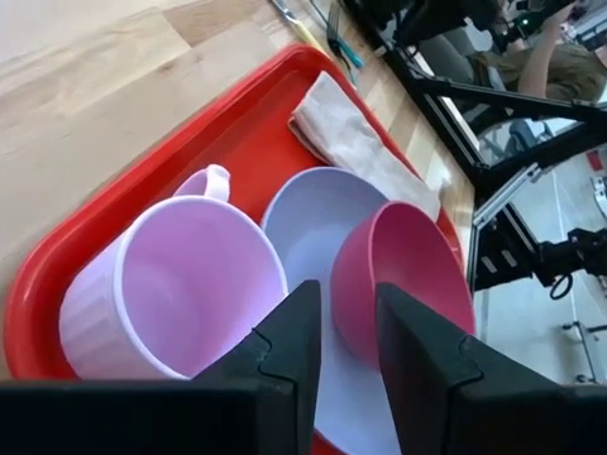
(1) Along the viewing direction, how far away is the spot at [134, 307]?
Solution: 23.6 centimetres.
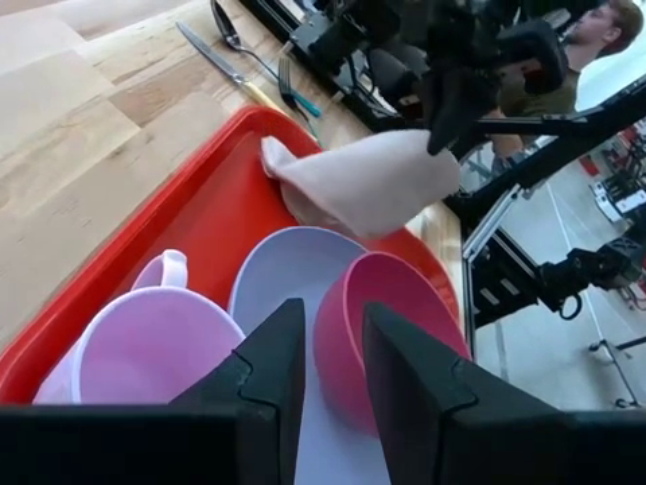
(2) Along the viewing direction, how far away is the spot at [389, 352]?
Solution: 8.5 centimetres.
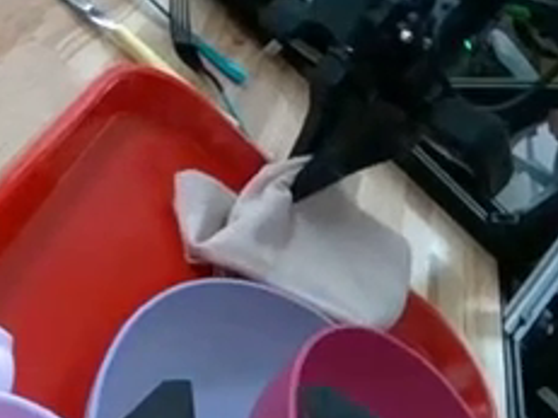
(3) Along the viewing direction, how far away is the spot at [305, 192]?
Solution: 51.0 centimetres.
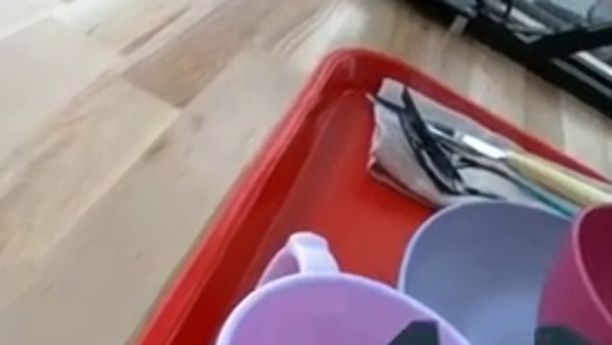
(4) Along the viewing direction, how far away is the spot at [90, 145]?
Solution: 36.3 centimetres.
